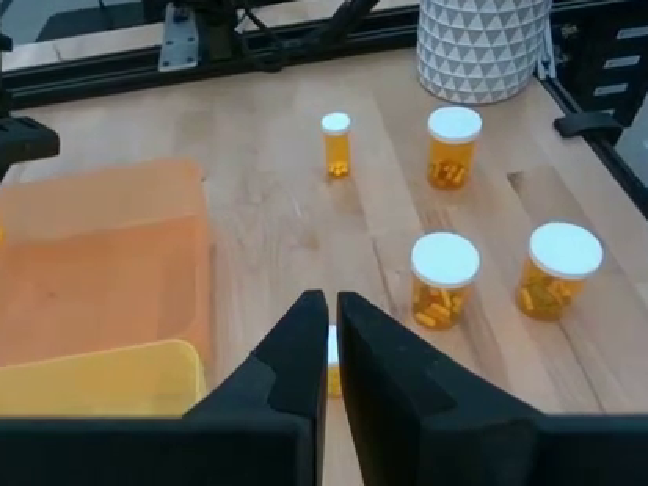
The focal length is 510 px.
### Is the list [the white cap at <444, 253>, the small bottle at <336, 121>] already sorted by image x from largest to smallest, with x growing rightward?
yes

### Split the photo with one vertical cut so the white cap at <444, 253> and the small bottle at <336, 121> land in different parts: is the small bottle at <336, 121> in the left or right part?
left

